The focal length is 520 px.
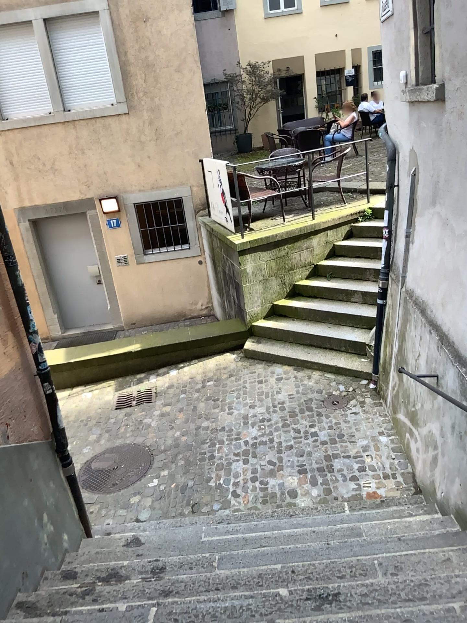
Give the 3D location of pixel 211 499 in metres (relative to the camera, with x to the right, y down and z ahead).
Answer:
(-0.17, 1.60, 4.28)

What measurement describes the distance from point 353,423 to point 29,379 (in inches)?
120

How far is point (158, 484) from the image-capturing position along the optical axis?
4.62 m

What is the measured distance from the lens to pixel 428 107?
367cm

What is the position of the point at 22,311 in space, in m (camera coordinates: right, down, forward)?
(-1.37, 0.04, 3.39)

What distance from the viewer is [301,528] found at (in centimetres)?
343

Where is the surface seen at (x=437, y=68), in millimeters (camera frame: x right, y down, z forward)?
(1322, -1522, 3342)

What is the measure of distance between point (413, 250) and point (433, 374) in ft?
3.52

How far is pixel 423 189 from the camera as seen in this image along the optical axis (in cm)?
400

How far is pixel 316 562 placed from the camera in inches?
109

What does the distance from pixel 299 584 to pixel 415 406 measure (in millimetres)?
1989

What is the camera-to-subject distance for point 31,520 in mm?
3066

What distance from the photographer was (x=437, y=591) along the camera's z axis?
228cm

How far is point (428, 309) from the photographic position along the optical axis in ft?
12.8

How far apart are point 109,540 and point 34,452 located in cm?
96

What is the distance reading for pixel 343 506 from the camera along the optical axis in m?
3.88

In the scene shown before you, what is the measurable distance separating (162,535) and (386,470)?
6.24 ft
